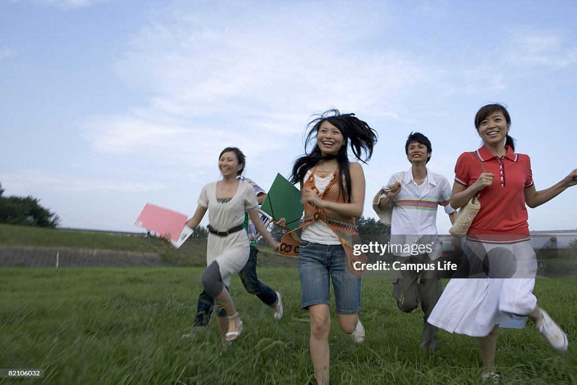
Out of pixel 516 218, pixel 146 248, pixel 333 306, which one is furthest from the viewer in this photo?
pixel 146 248

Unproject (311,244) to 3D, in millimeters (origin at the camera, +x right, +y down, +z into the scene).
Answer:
(183, 410, 3617)

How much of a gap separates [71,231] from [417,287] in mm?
21262

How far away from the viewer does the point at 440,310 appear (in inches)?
147

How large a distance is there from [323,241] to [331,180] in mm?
521

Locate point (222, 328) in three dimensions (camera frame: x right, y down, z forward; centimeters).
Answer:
(-65, 134, 455)

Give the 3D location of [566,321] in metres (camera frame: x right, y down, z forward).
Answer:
(3.22, 1.49, 5.36)

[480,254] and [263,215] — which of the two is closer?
[480,254]

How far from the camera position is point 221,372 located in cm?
337

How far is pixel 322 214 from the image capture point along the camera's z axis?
11.9 ft

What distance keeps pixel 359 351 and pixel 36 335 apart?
2.82m

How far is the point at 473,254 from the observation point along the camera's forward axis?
3701 mm

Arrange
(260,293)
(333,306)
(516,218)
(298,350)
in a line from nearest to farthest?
1. (516,218)
2. (298,350)
3. (260,293)
4. (333,306)

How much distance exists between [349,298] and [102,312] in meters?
3.11

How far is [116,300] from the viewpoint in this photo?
6461 millimetres

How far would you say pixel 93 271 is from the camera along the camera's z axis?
41.4 feet

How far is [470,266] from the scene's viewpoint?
3740mm

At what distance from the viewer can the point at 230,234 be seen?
455 cm

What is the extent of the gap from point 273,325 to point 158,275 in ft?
25.4

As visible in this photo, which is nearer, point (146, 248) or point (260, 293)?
point (260, 293)

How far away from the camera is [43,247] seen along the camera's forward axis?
18.8m

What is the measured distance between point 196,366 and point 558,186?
10.4ft

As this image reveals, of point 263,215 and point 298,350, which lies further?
point 263,215
